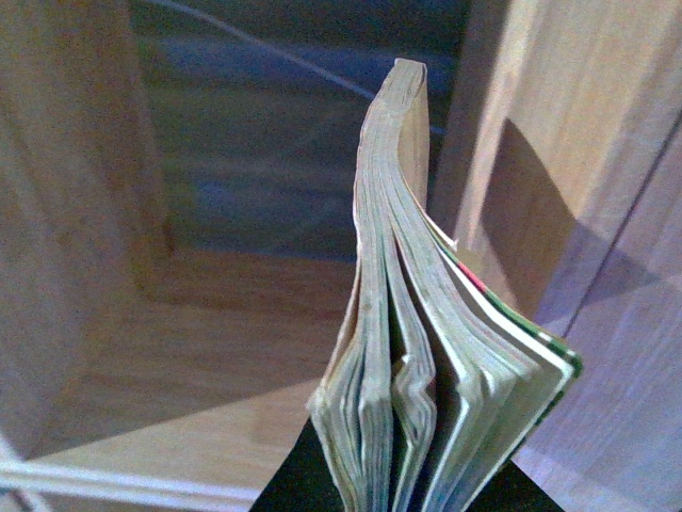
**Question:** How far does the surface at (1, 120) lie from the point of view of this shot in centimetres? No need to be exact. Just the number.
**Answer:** 29

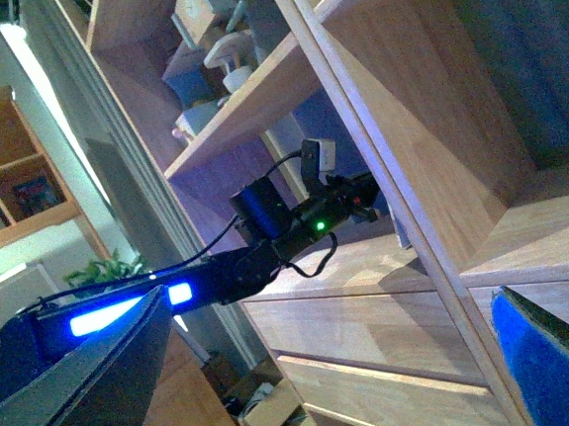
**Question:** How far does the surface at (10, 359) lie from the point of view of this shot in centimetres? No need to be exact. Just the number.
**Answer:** 34

